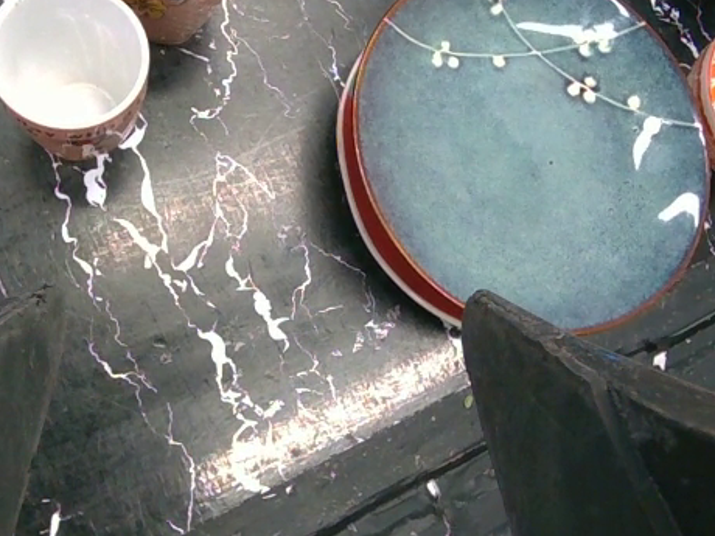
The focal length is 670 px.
If the camera pans left, will the dark teal plate near column 532, row 139 drift toward the middle of the frame?
No
If I widen the canvas only on the side opposite where the terracotta mug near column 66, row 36 lies relative to the gripper, do I extend the right or left edge?
Right
To place a caption next to the terracotta mug inside the gap between the terracotta mug and the gripper, should it sit to the left or right of the terracotta mug?
Right
